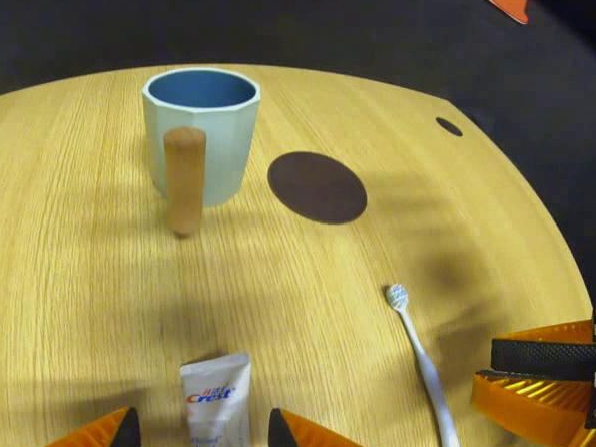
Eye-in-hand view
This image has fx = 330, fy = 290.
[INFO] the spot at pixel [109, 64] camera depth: 0.375 meters
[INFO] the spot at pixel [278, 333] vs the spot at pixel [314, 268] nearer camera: The spot at pixel [278, 333]
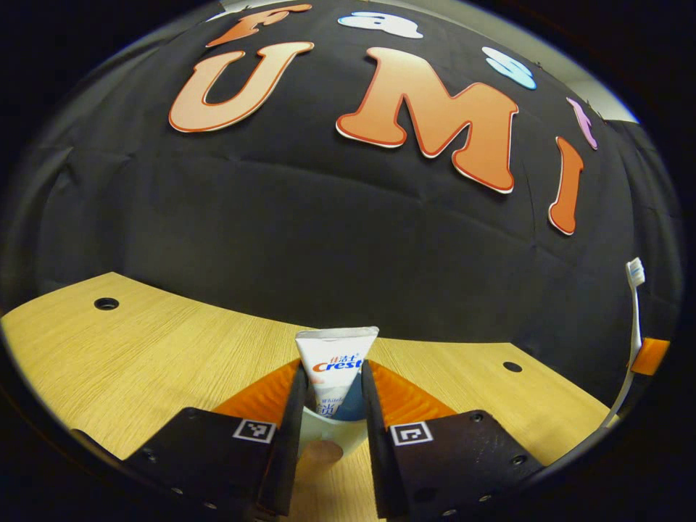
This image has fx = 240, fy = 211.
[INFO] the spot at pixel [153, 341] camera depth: 0.244 meters
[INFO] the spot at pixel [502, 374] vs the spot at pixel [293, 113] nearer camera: The spot at pixel [293, 113]
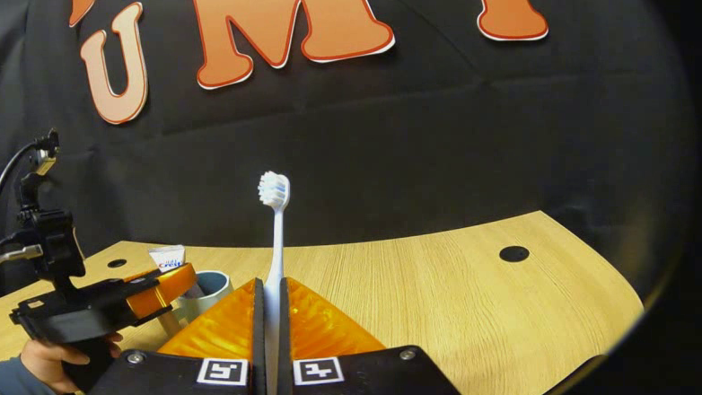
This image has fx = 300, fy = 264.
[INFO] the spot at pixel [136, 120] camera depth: 0.490 meters
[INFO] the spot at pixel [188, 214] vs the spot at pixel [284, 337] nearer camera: The spot at pixel [284, 337]
